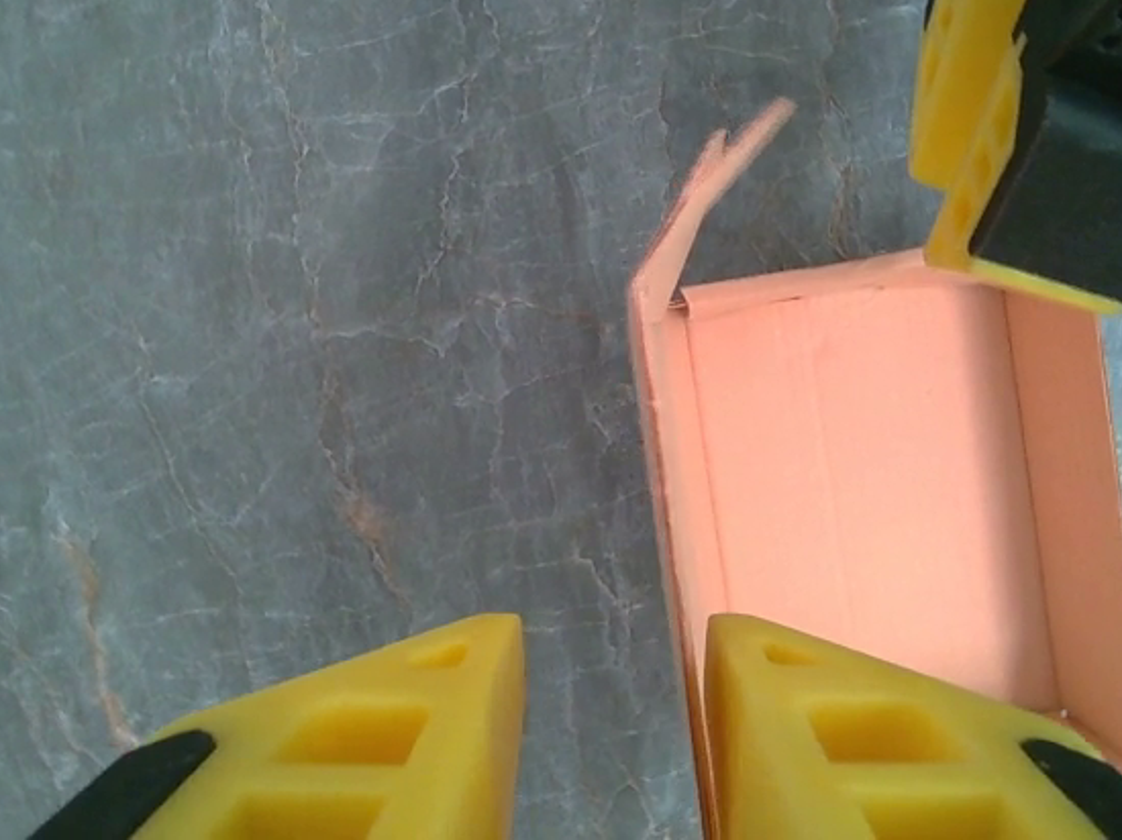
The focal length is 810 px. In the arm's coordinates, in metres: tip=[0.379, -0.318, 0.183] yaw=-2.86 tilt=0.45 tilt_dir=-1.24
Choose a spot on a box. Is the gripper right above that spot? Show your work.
Box: at (882, 447)
Where the gripper would land: (631, 456)
Error right in the image ~ 0.080 m
Error up in the image ~ 0.003 m
Image right, in the arm's axes = (cos(yaw), sin(yaw)) = (cos(-2.86), sin(-2.86)) = (-0.961, -0.278)
Image up, in the arm's axes = (-sin(yaw), cos(yaw)) = (0.278, -0.961)
Move = error right * image right + error up * image up = 0.080 * (-0.961, -0.278) + 0.003 * (0.278, -0.961) = (-0.076, -0.025) m
Target = tip + move = (0.379, -0.318) + (-0.076, -0.025) = (0.303, -0.343) m
Distance to move = sqrt((-0.076)**2 + (-0.025)**2) = 0.080 m
Lined up (within 0.02 m)? 0.080 >= 0.02, so no
